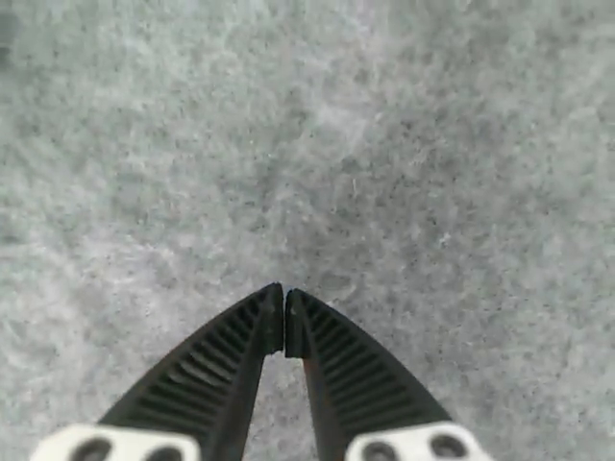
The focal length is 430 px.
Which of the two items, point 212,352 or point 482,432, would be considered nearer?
point 212,352

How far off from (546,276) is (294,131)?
94mm

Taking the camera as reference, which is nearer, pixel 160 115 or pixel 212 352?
pixel 212 352

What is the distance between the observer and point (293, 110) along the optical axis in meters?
0.136

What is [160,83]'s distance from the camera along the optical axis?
0.439 ft

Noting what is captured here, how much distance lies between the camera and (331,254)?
0.453 feet

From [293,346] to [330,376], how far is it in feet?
0.079

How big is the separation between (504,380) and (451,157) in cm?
7.5

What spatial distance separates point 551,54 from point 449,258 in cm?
7.3

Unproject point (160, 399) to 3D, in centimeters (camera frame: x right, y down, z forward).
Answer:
(-3.0, 3.3, 8.5)

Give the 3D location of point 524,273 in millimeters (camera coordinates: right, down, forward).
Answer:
(68, 14, 142)

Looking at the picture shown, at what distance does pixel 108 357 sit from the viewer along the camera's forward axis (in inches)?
5.35

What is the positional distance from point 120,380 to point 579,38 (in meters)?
0.182

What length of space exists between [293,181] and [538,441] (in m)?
0.119

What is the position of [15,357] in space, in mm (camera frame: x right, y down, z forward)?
(-94, 40, 135)

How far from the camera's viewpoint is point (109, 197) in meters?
0.135

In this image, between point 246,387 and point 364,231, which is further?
point 364,231

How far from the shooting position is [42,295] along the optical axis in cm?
13.5

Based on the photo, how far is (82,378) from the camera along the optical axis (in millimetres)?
136

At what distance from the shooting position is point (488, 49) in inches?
5.43

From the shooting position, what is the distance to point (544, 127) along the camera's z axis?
5.52 inches
